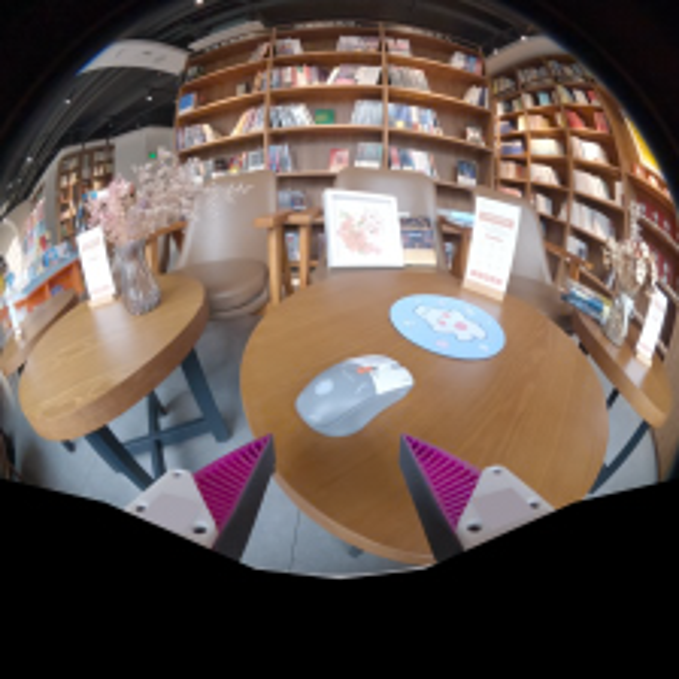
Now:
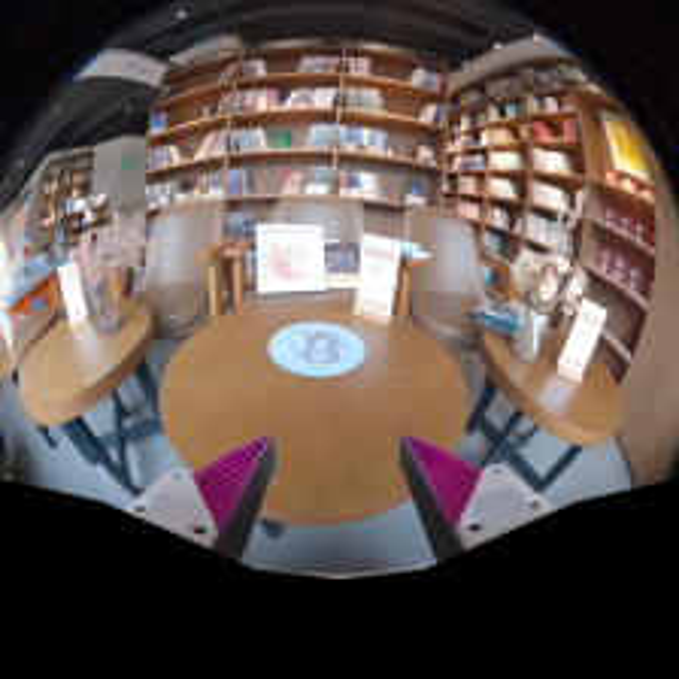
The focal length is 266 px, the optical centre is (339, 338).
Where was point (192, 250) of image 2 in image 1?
[241, 222]
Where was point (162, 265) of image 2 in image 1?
[204, 240]
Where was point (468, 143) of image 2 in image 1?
[505, 129]
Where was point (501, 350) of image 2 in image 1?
[596, 332]
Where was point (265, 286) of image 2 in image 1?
[337, 259]
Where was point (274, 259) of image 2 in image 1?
[345, 229]
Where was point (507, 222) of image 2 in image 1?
[551, 209]
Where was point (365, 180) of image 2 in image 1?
[417, 158]
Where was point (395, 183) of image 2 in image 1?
[445, 163]
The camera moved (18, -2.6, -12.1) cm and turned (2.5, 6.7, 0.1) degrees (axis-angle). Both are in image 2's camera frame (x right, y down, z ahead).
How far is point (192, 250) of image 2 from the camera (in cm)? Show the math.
In image 1: (241, 222)
Lens distortion: too large to triangulate
Estimated depth ≈ 111.7 cm
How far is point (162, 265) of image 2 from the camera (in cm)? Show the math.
In image 1: (204, 240)
Lens distortion: too large to triangulate
Estimated depth ≈ 110.0 cm
